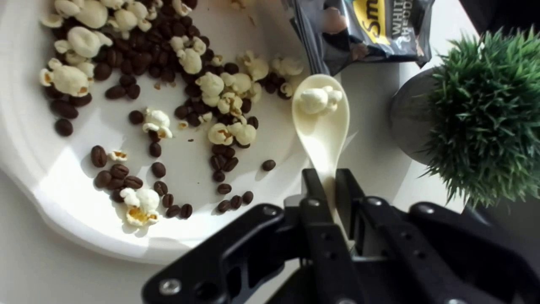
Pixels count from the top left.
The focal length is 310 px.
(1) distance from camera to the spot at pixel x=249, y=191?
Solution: 23.7cm.
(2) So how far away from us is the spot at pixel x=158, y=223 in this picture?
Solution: 20.4cm.
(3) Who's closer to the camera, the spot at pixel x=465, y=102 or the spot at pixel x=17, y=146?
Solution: The spot at pixel x=17, y=146.
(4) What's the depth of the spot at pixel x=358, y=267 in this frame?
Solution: 9.3cm.
